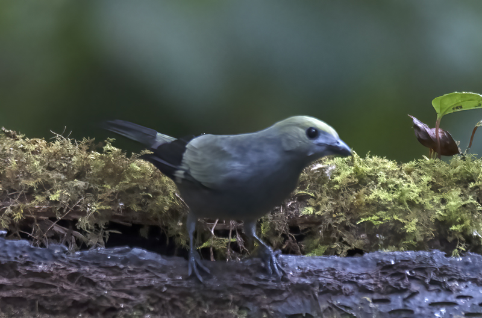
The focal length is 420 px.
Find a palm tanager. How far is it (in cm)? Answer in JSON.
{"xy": [237, 171], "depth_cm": 27.2}
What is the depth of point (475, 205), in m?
0.351
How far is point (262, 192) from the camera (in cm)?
27.1
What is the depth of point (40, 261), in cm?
30.0
